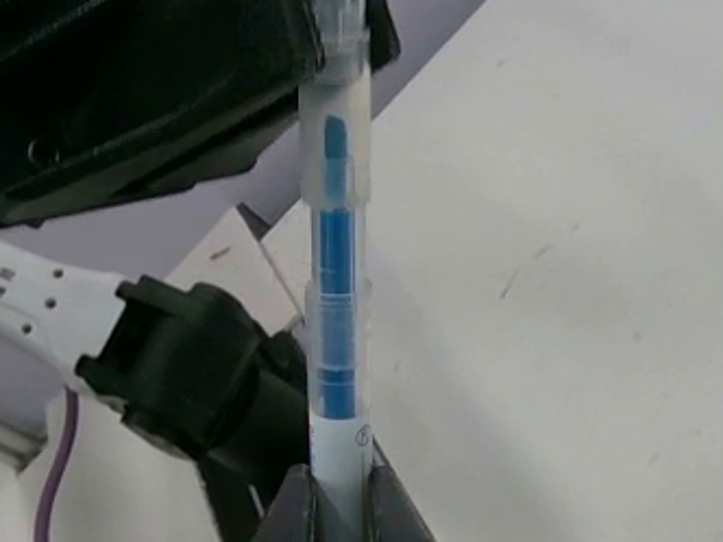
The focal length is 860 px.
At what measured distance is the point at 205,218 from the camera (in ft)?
2.541

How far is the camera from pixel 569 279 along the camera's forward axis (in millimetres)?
480

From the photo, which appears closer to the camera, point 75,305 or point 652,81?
point 75,305

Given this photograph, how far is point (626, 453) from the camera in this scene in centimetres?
39.4

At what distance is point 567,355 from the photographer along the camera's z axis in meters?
0.450

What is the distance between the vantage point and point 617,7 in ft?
1.938

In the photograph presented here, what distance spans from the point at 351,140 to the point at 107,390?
0.351m

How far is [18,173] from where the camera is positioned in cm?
15.8

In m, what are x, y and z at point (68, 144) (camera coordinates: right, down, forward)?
(-0.053, -0.023, 0.159)

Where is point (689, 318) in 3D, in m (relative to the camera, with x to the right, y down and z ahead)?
(0.159, 0.023, 0.416)

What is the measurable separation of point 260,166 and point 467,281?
11.66 inches

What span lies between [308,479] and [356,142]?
0.052m

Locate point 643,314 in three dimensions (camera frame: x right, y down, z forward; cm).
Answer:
(14.3, 2.2, 43.4)

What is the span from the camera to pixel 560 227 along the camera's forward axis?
1.669 feet

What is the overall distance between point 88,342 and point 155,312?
0.124 ft

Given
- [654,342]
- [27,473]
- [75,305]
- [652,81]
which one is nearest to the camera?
[654,342]

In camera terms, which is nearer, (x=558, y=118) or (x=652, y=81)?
(x=652, y=81)

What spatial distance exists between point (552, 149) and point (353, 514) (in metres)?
0.456

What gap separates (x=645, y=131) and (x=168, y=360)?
0.985ft

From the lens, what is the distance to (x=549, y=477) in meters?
0.414

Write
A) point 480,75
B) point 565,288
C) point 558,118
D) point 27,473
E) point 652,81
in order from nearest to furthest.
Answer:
point 565,288 < point 652,81 < point 558,118 < point 480,75 < point 27,473

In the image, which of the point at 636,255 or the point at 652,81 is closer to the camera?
the point at 636,255

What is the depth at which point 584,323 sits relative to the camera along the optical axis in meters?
0.455
